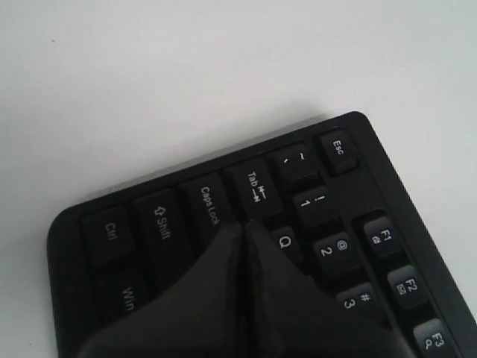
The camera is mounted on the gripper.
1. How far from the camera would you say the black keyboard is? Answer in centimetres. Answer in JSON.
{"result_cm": 14.2}
